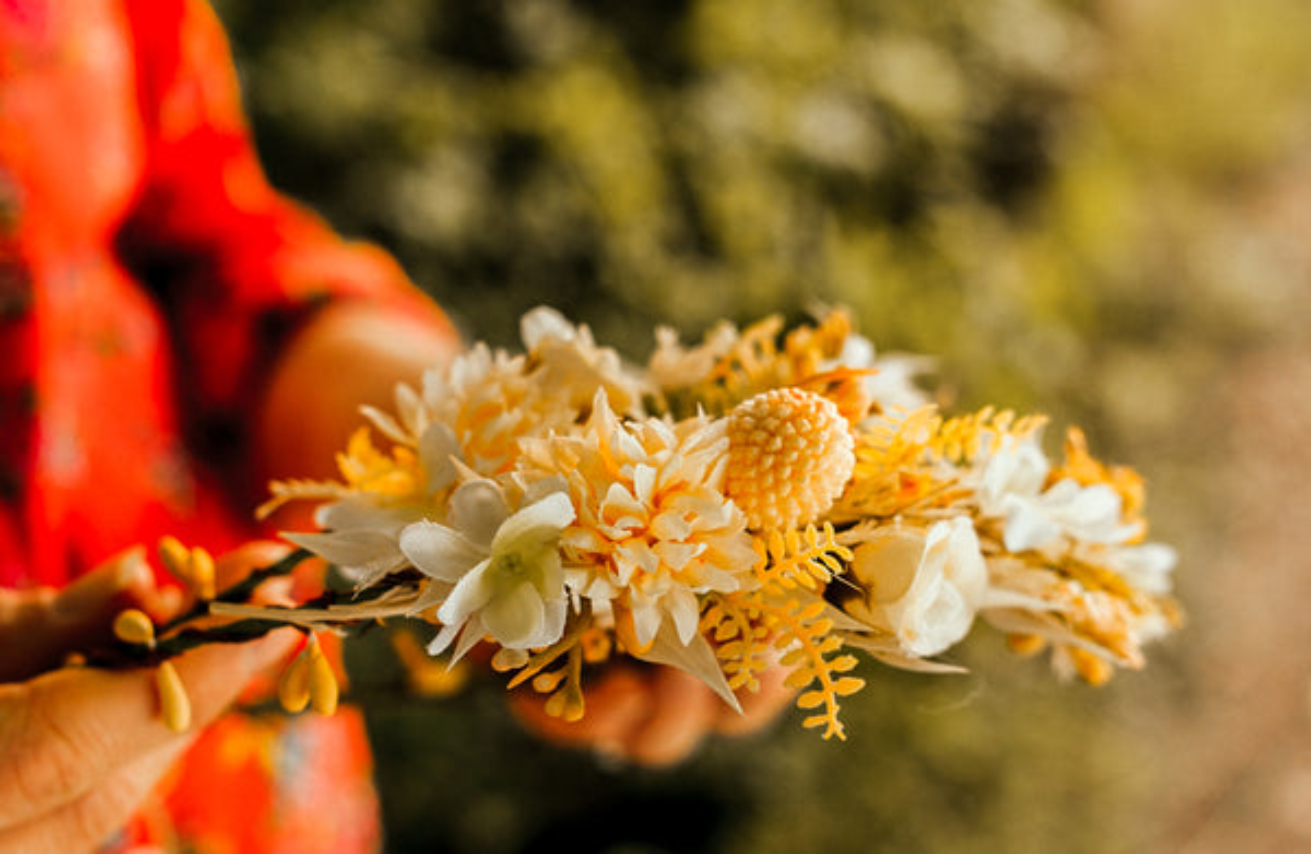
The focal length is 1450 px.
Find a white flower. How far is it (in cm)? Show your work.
Position in the image: (647, 516)
Endpoints: (593, 402), (695, 636)
Apparent size = sqrt((695 - 593)^2 + (636 - 402)^2) = 255 px
True size ≈ 4.8 cm
Depth = focal length * true size / apparent size = 1450 * 4.8 / 255 = 27.3 cm
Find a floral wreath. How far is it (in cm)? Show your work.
Position in the image: (695, 527)
Endpoints: (162, 544), (1141, 518)
Apparent size = sqrt((1141 - 162)^2 + (544 - 518)^2) = 979 px
True size ≈ 19.5 cm
Depth = focal length * true size / apparent size = 1450 * 19.5 / 979 = 28.9 cm
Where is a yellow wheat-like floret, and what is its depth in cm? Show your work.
Position in the image: (787, 457)
Endpoints: (768, 527), (805, 392)
Apparent size = sqrt((805 - 768)^2 + (527 - 392)^2) = 140 px
True size ≈ 2.7 cm
Depth = focal length * true size / apparent size = 1450 * 2.7 / 140 = 28.0 cm
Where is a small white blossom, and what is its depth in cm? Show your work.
Position in the image: (494, 566)
Endpoints: (470, 481), (516, 647)
Apparent size = sqrt((516 - 470)^2 + (647 - 481)^2) = 172 px
True size ≈ 3.2 cm
Depth = focal length * true size / apparent size = 1450 * 3.2 / 172 = 27.0 cm
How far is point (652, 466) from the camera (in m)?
0.272
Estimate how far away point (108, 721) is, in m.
0.311
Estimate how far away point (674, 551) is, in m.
0.268
